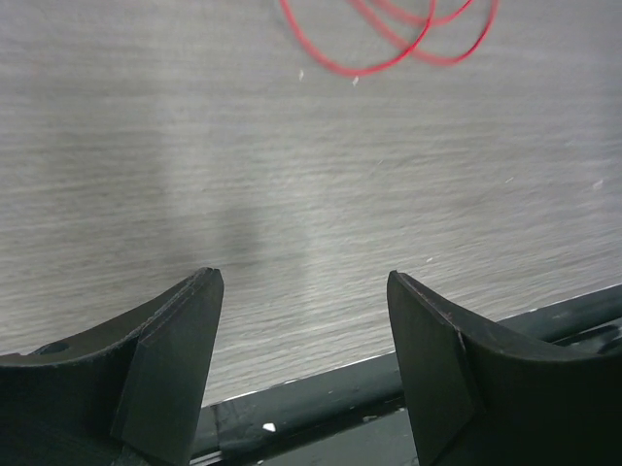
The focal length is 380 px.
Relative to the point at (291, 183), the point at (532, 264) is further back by 90 millimetres.
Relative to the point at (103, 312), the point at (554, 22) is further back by 110 millimetres.
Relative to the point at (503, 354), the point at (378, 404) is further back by 196 millimetres.
